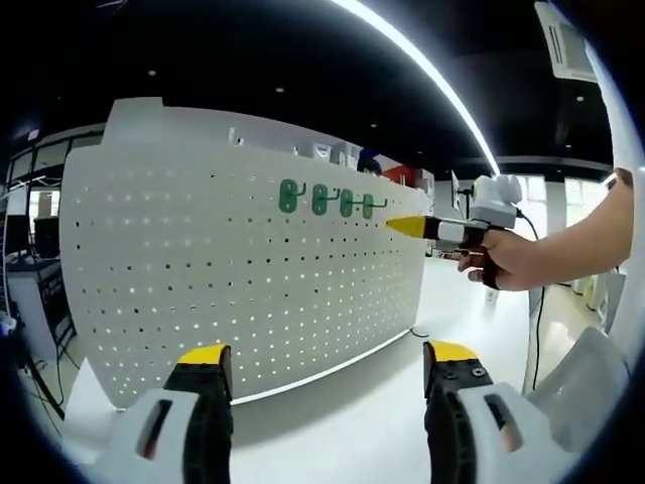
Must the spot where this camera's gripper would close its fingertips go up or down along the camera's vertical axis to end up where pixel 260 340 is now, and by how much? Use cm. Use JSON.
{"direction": "down", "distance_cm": 8.2}

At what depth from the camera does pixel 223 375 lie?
7.7 centimetres

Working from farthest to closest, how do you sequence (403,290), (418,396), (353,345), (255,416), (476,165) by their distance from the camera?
(476,165), (403,290), (353,345), (418,396), (255,416)

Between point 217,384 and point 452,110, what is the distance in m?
3.73

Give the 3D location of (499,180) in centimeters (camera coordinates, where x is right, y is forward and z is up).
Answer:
(22.4, 19.7, 8.5)

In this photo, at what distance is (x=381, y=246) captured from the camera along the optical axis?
403 mm

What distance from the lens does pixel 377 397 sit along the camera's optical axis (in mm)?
289

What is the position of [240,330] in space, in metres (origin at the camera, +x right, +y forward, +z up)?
(-0.114, 0.252, -0.111)

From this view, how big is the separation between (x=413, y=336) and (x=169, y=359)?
54.4 centimetres

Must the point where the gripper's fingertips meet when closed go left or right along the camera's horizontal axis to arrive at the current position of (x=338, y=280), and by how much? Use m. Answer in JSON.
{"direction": "right", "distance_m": 0.022}

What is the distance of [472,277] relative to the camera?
265 millimetres

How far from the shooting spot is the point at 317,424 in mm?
233

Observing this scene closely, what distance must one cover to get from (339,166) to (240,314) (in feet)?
0.85

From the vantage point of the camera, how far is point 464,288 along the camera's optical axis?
2.958 feet

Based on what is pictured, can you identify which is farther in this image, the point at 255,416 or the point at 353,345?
the point at 353,345

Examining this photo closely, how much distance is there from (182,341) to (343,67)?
8.862 feet

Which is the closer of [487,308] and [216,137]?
[487,308]

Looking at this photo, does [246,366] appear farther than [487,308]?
No

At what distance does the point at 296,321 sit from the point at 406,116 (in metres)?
3.50

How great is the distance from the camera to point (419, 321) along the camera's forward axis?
1.930ft

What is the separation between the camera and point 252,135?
2.54 meters

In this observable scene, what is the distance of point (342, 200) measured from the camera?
1.086ft

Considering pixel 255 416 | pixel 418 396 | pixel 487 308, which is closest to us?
pixel 255 416

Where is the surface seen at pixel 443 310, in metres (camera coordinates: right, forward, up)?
(0.425, 0.660, -0.228)

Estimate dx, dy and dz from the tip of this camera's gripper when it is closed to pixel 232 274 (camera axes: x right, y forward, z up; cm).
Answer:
(-11.2, 11.7, 1.6)

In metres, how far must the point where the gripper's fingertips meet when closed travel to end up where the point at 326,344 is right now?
0.26

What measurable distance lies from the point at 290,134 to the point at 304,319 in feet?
10.45
